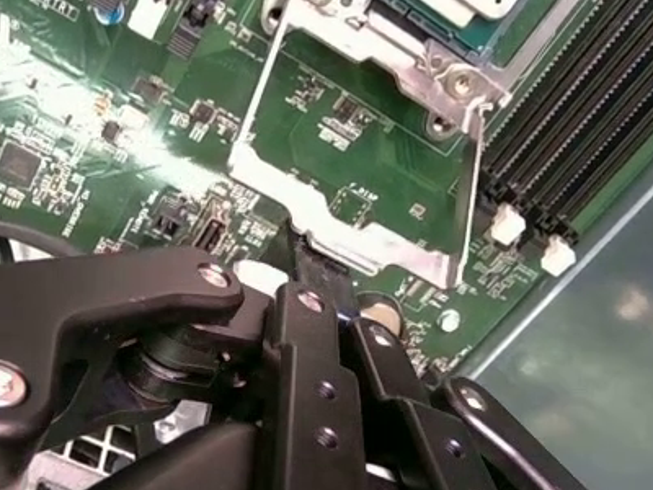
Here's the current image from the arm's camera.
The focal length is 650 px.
Query: Compute the norm of the vector from point (x=412, y=335) to the cpu cover at (x=257, y=116). Use a full sentence.
Result: The distance separating point (x=412, y=335) and the cpu cover at (x=257, y=116) is roughly 0.094 m.
Query: Would you say point (x=497, y=343) is behind the cpu cover at (x=257, y=116), depth-wise, from the camera's view? True or false?
Result: True
Query: Find the distance between point (x=13, y=38) and point (x=497, y=343). Use a full sentence.
Result: The straight-line distance between point (x=13, y=38) and point (x=497, y=343) is 0.178 m.
Query: How much distance separates the camera from point (x=245, y=459)? Use a full sentence.
Result: The camera sees point (x=245, y=459) at a depth of 0.082 m.
Query: the depth at point (x=508, y=13)? Use a full sentence.
Result: The distance between the lens and point (x=508, y=13) is 0.177 m.
